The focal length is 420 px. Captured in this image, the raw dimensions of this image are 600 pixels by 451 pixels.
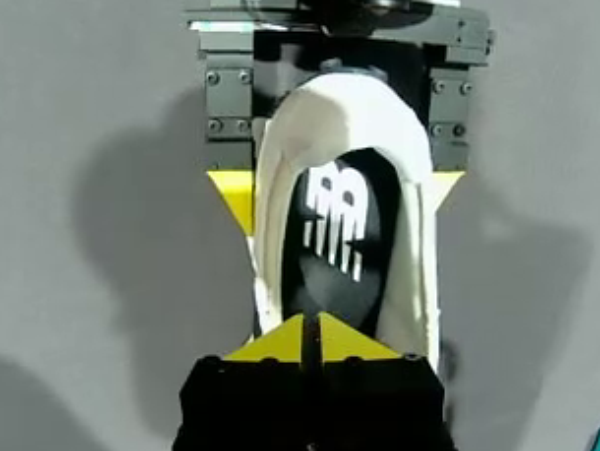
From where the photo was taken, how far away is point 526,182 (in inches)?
9.61

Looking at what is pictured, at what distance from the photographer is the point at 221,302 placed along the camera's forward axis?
0.825 feet

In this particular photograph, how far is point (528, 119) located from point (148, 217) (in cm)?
24.6

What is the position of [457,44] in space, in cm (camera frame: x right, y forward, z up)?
(6.6, 15.4, 7.4)

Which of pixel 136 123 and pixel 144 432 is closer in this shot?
pixel 136 123

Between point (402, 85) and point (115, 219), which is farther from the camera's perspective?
point (115, 219)

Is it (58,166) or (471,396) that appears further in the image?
(471,396)

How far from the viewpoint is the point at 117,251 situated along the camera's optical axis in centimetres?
24.2

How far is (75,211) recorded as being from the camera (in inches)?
9.29

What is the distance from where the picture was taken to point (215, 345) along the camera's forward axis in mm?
257

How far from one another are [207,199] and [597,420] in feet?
1.328

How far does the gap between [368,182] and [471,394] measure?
19.6cm

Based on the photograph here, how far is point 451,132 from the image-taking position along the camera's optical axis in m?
0.183

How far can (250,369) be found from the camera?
83 mm

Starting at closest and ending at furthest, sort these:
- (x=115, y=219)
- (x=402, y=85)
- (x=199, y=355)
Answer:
(x=402, y=85)
(x=115, y=219)
(x=199, y=355)

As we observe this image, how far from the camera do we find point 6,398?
266 millimetres

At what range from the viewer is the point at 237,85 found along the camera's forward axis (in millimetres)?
165

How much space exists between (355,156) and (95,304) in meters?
0.191

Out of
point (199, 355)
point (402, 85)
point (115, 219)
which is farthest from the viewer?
point (199, 355)

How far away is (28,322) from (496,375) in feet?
1.124

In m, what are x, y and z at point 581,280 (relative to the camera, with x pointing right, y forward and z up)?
(0.210, 0.263, -0.049)

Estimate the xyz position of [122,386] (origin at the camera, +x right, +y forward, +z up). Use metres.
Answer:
(-0.125, 0.263, -0.118)

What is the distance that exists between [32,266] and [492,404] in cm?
34.9
